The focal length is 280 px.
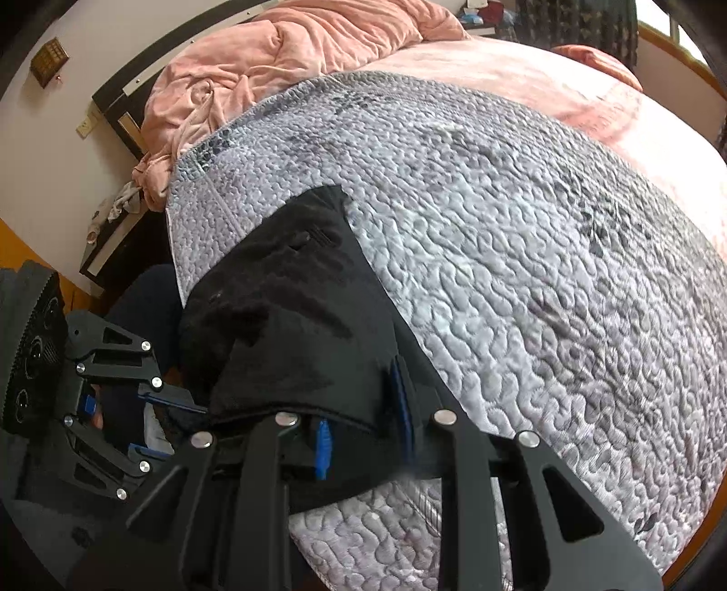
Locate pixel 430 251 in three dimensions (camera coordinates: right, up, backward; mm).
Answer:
(81, 57, -327)

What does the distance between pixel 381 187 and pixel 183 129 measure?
2.151 feet

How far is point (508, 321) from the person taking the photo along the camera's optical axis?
26.1 centimetres

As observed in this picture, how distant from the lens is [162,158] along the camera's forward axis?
23.39 inches

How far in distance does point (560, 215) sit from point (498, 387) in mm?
256

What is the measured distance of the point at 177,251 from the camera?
1.666ft

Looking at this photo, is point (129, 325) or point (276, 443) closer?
point (276, 443)

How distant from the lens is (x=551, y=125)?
38.9 centimetres

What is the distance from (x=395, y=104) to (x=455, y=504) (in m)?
0.70

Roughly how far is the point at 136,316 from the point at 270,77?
2.445 feet

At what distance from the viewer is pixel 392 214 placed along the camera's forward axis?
0.37 meters

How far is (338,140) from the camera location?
0.50 m

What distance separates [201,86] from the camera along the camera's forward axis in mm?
550

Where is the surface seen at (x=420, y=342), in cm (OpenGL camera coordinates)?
(5.9, -4.5, -27.6)

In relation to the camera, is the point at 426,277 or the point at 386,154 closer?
the point at 426,277

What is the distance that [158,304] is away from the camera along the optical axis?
0.45 m

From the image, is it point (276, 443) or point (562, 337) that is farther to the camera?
point (562, 337)

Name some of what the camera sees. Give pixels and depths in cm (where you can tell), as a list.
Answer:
- pink duvet (282, 59)
- bedspread (523, 255): 29.2 cm
- pants (291, 318)
